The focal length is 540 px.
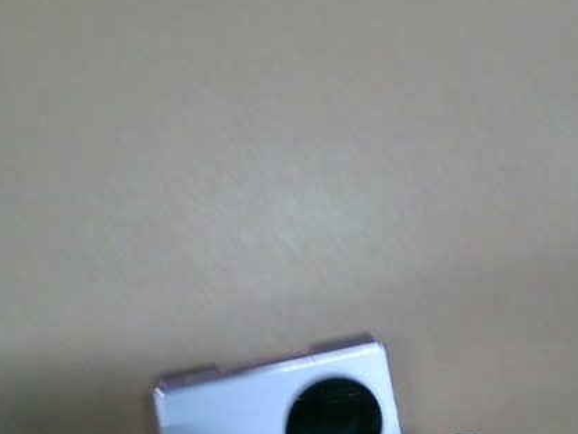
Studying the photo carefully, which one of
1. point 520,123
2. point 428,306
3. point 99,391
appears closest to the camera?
point 99,391

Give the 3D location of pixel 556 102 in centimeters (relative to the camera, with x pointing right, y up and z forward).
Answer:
(11.2, 4.8, 21.9)

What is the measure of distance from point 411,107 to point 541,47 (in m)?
0.067

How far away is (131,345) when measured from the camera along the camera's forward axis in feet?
0.572

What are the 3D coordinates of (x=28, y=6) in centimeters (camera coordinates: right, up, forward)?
(-8.6, 6.9, 18.8)

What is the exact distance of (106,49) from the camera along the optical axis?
190 millimetres

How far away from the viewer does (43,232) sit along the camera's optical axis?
17.6cm

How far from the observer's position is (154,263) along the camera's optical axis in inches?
7.09

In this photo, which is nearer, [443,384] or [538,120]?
[443,384]

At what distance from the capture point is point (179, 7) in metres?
0.197

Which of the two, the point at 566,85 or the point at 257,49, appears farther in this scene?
the point at 566,85

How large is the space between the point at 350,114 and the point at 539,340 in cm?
11.3

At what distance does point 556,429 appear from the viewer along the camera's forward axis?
0.638 feet

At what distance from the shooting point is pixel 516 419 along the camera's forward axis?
0.631 feet

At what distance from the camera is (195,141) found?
19.0 centimetres

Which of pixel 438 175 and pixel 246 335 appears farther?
pixel 438 175

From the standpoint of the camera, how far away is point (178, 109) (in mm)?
191

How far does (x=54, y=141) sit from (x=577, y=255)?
198mm

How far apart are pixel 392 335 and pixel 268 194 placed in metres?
0.067

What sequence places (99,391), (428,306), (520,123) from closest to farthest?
1. (99,391)
2. (428,306)
3. (520,123)

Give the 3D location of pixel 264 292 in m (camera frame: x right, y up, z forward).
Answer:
(-0.008, -0.026, 0.185)

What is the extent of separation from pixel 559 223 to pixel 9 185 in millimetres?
200

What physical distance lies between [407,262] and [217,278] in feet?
0.226
